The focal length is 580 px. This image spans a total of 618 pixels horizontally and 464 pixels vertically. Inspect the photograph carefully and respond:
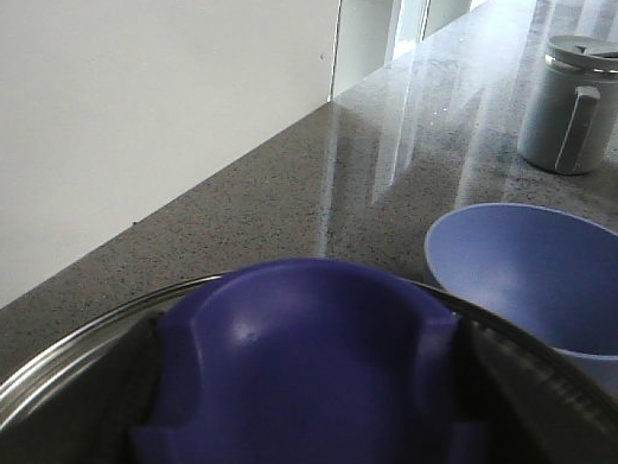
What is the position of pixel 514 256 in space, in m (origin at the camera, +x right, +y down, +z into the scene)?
(0.150, 0.018, 0.431)

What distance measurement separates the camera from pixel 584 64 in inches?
21.59

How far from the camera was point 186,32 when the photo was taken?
439 mm

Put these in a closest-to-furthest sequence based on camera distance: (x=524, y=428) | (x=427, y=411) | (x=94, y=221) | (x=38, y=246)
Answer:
1. (x=524, y=428)
2. (x=427, y=411)
3. (x=38, y=246)
4. (x=94, y=221)

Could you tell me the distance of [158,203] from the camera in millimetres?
486

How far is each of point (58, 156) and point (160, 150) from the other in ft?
0.327

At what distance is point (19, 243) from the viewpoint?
37.4cm

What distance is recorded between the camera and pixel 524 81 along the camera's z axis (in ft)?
2.773

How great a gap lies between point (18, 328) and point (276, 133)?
341 millimetres

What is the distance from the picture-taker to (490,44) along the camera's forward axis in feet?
3.272

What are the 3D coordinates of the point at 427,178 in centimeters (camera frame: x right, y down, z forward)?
(11.8, -5.3, 57.7)

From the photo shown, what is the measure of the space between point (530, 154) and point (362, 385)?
1.841 ft

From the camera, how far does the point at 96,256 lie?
0.430 meters

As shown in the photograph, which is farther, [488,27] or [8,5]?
[488,27]

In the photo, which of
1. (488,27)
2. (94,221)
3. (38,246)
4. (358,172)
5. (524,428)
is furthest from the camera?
(488,27)

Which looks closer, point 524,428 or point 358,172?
point 524,428

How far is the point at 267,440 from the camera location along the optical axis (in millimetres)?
104

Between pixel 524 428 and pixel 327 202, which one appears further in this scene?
pixel 327 202

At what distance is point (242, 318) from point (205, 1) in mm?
387

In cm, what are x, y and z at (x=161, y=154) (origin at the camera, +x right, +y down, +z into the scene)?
(-11.8, -6.2, 46.6)

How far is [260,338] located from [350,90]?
2.220 ft

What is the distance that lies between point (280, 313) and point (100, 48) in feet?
1.021

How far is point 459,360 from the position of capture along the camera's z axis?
4.17 inches
